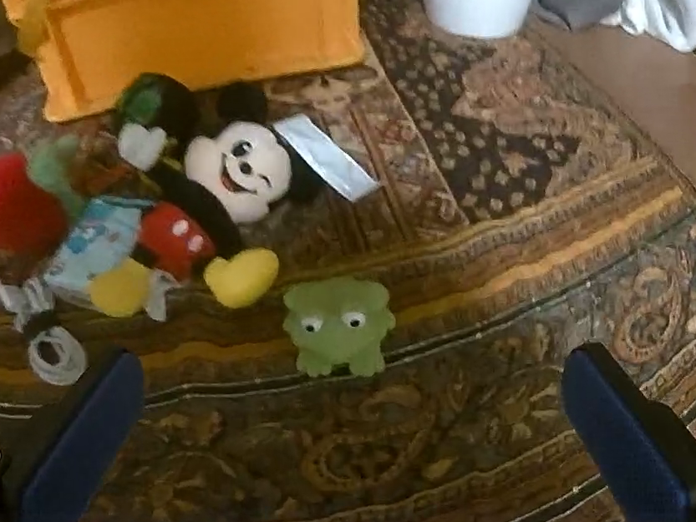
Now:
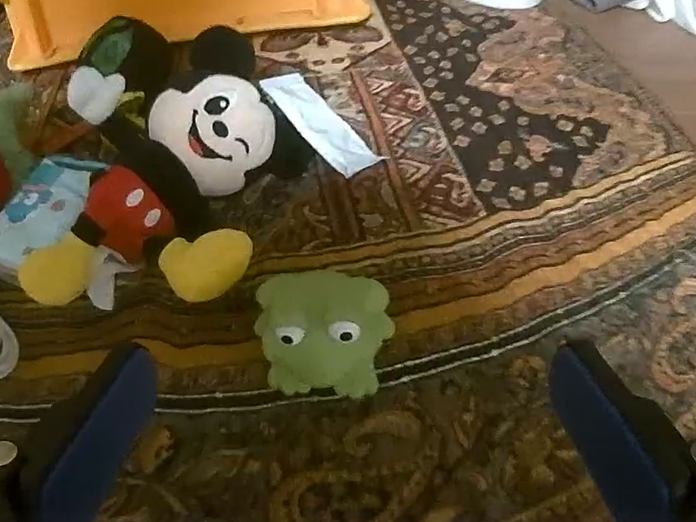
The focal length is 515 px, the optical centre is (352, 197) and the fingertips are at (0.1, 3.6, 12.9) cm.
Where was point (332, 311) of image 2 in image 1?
[344, 307]
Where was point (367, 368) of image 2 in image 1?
[375, 352]
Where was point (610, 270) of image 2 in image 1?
[578, 264]
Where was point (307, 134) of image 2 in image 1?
[317, 167]
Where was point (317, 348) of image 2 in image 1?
[334, 335]
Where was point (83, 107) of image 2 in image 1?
[134, 156]
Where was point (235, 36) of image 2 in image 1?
[249, 85]
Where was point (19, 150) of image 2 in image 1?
[71, 192]
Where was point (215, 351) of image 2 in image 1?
[252, 347]
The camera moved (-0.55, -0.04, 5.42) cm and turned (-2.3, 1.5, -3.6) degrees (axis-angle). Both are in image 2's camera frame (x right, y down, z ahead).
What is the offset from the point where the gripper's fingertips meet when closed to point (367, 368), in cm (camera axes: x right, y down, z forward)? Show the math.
Same point in image 1: (375, 352)
Lens distortion: small
With the camera's turn undone = (375, 352) rotated by (2.3, -1.5, 3.6) degrees = (352, 330)
Parallax in y = 330 - 368 = -38 px
Pixels from centre = 330 - 197 = 133 px
Depth = (focal length · move down - pixels from centre · move ahead) / parallax = (515 · (-0.04) - 133 · 5.42) / (-38) = (-20.6 - 720.86) / (-38) = -741.46 / (-38) = 19.5 cm
Right of the camera ≈ 0.6 cm
Down from the camera ≈ 6.7 cm
Offset = (right, down, depth) - fingertips = (0.6, 6.7, 19.5) - (0.1, 3.6, 12.9) = (0.5, 3.1, 6.6) cm
Would the fingertips close on that exact spot? no
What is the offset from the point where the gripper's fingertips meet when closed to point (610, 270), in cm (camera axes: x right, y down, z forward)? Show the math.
Same point in image 1: (578, 264)
Lens distortion: too large to triangulate
Depth by eye ≈ 23.4 cm
Right of the camera ≈ 12.9 cm
Down from the camera ≈ 3.6 cm
Offset = (right, down, depth) - fingertips = (12.9, 3.6, 23.4) - (0.1, 3.6, 12.9) = (12.8, 0.0, 10.5) cm
Would the fingertips close on that exact spot? no
